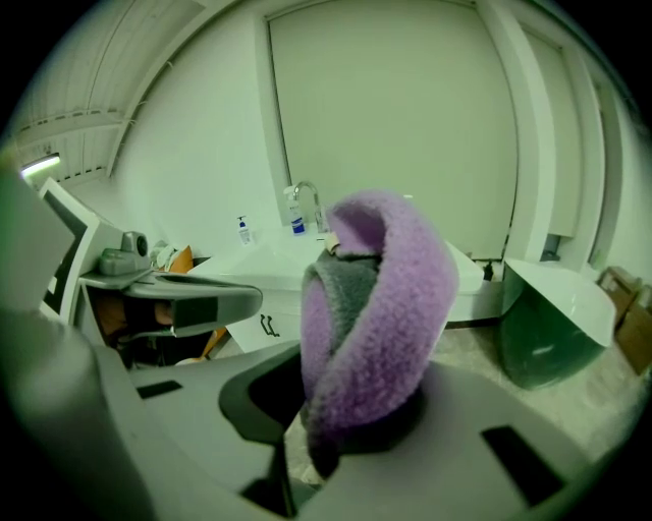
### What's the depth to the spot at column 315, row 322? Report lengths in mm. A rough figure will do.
80 mm

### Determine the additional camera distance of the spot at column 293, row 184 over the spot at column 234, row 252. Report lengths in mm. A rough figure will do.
212 mm

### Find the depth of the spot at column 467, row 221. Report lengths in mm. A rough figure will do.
778 mm

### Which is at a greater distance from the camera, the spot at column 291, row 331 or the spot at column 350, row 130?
The spot at column 350, row 130

